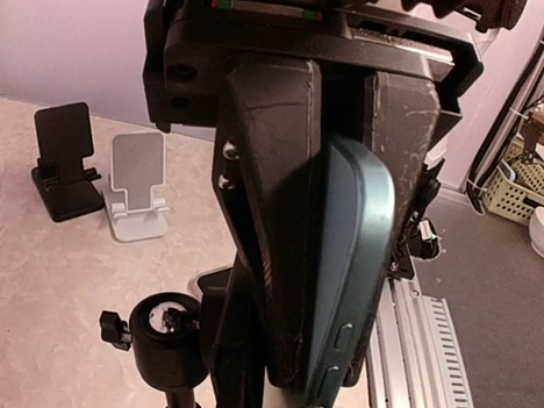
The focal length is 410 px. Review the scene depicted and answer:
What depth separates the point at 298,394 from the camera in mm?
85

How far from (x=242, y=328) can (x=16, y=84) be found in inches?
32.56

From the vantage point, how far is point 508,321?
1.711 feet

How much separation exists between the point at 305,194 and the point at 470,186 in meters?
0.803

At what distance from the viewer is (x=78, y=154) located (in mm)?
457

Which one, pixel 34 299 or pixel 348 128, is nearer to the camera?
pixel 348 128

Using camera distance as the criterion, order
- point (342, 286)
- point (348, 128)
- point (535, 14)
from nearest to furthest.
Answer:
point (342, 286)
point (348, 128)
point (535, 14)

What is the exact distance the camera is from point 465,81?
11.3 cm

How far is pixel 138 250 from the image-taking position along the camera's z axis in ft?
1.486

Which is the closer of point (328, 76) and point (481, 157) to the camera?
point (328, 76)

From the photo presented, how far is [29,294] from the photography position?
0.360m

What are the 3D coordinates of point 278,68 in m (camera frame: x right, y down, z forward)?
(0.002, -0.030, 0.089)

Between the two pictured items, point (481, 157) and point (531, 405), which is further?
point (481, 157)

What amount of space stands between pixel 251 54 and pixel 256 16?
0.037ft

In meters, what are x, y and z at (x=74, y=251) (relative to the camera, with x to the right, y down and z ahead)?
(-0.221, 0.052, 0.424)

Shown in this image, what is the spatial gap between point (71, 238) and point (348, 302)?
441 mm

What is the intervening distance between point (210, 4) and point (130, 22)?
2.115 ft

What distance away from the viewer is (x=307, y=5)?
9.7 cm

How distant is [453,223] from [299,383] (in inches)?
26.94

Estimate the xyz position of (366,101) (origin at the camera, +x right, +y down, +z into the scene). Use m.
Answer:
(0.022, -0.023, 0.090)

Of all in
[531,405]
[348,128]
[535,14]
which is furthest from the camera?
[535,14]

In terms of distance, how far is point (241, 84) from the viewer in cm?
8.7

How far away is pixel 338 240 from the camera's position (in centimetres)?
7.6
